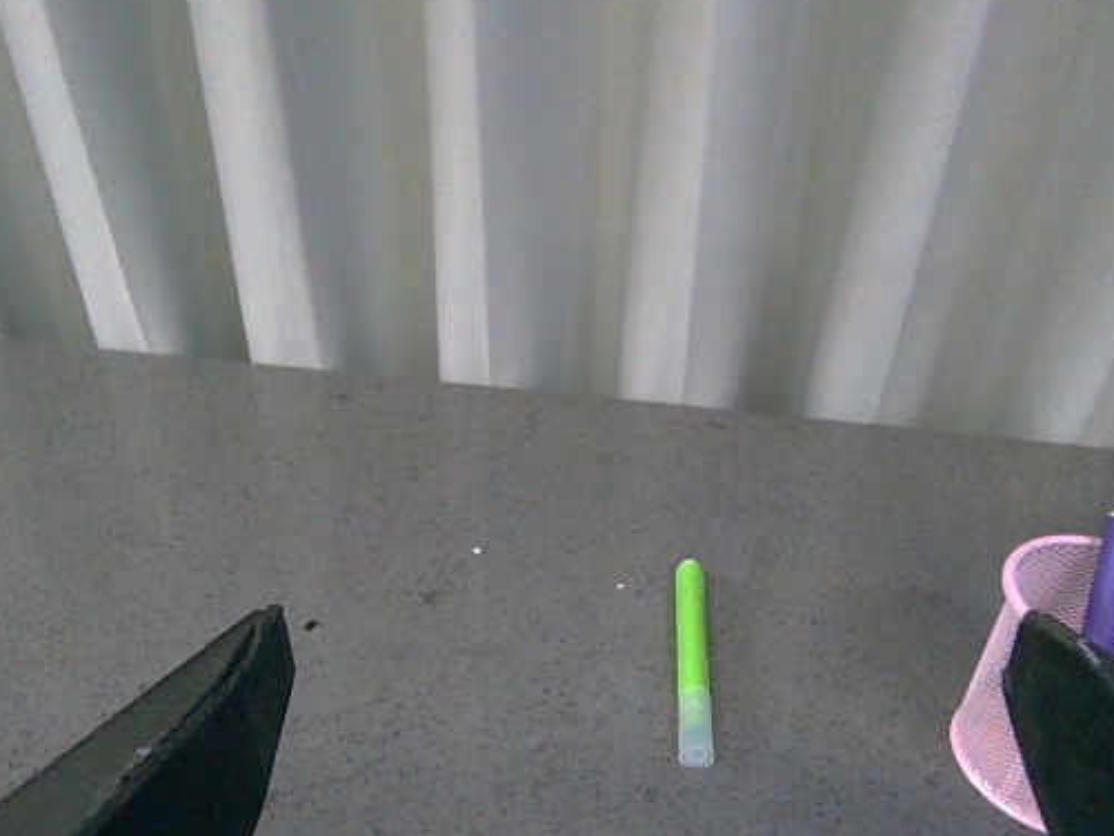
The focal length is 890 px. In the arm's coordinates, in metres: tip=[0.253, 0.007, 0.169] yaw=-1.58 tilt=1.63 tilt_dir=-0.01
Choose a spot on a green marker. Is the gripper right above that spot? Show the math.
Green marker: at (690, 619)
Spot straight below the gripper: below the picture
Error right in the picture ≈ 0.065 m
Error up in the picture ≈ 0.294 m
Picture right, in the arm's axes = (cos(yaw), sin(yaw)) = (cos(-1.58), sin(-1.58)) = (-0.009, -1.000)
Picture up, in the arm's axes = (-sin(yaw), cos(yaw)) = (1.000, -0.009)
Move = error right × picture right + error up × picture up = 0.065 × (-0.009, -1.000) + 0.294 × (1.000, -0.009) = (0.293, -0.068) m
Goal = tip + move = (0.253, 0.007) + (0.293, -0.068) = (0.546, -0.061) m
Distance to move = √(0.293² + (-0.068)²) = 0.301 m
Lined up (within 0.02 m)? 0.301 ≥ 0.02, so no
